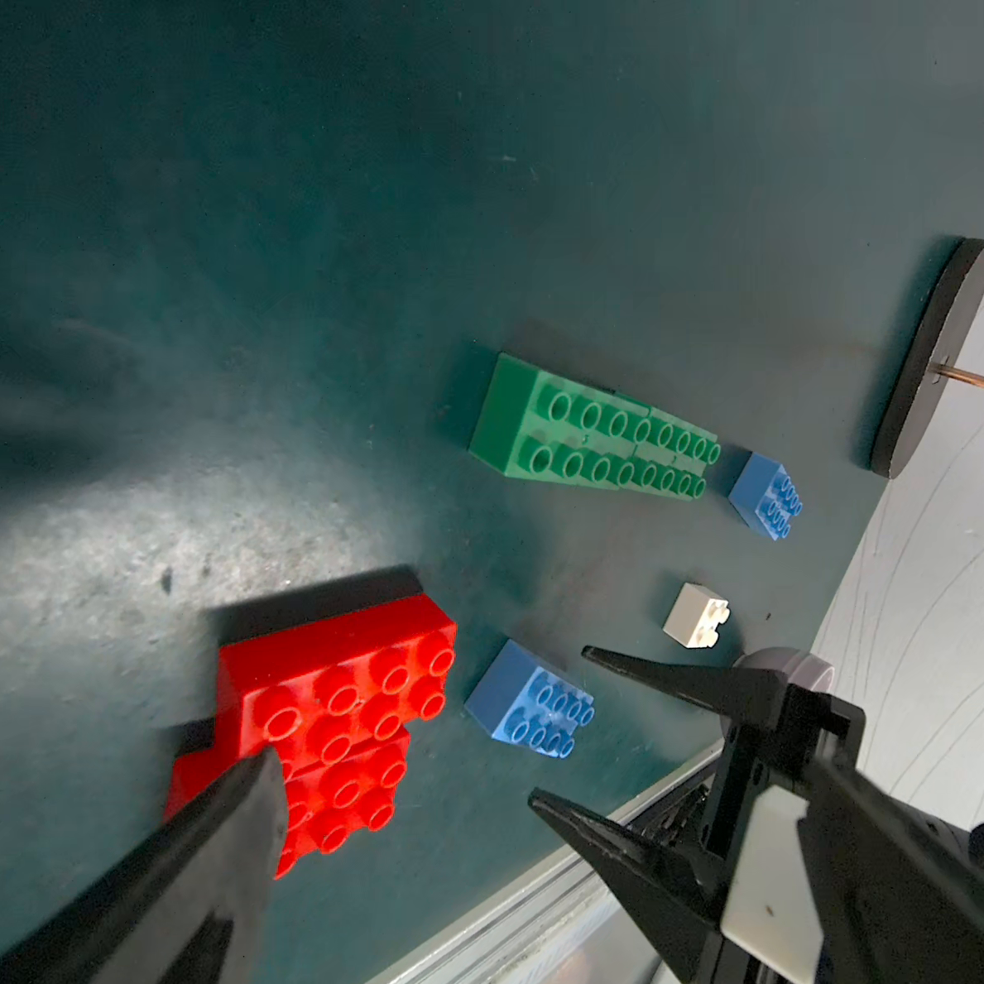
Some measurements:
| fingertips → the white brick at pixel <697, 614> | 255 mm |
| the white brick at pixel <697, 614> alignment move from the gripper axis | 90 mm to the right and 127 mm down |
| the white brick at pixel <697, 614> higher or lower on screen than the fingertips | higher |
